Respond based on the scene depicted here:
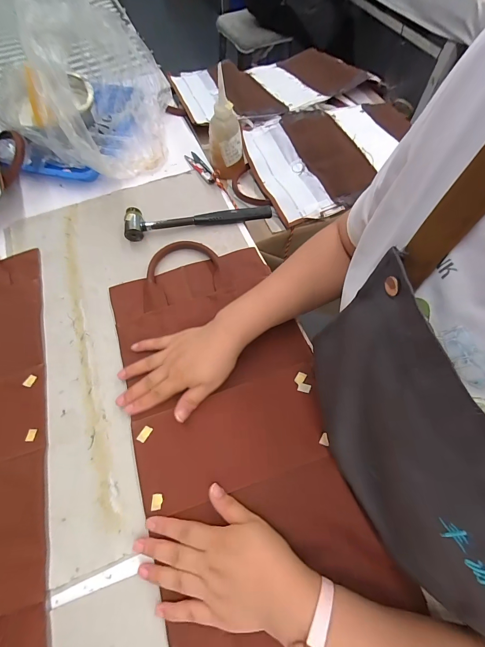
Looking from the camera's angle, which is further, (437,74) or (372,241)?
(437,74)

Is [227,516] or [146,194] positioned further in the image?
[146,194]

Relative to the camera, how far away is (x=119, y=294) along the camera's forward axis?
1.497ft

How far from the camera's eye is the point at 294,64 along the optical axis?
779mm

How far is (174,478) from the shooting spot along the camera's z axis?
13.60 inches

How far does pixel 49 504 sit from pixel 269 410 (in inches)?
10.53

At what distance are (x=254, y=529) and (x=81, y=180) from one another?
2.043 feet

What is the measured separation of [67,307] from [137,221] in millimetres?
173

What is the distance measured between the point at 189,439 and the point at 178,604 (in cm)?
15.0

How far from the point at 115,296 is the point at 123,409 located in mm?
171

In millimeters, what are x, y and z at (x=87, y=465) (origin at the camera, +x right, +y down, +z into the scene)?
(-183, 167, 358)

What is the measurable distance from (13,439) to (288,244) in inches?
19.52

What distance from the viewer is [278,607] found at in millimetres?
256

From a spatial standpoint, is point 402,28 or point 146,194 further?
point 402,28

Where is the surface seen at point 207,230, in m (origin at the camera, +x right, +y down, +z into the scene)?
(-0.057, -0.154, 0.504)

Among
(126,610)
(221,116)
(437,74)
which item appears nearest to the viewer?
(126,610)

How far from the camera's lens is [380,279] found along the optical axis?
22.9 cm

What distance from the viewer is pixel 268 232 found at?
0.532 metres

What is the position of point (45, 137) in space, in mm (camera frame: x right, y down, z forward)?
(-342, -323, 525)

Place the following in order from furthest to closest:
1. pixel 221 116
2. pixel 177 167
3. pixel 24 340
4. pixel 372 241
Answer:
pixel 177 167 → pixel 221 116 → pixel 24 340 → pixel 372 241

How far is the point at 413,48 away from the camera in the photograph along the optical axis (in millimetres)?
1156

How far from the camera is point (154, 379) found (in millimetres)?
382

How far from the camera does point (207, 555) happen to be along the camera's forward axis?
294mm
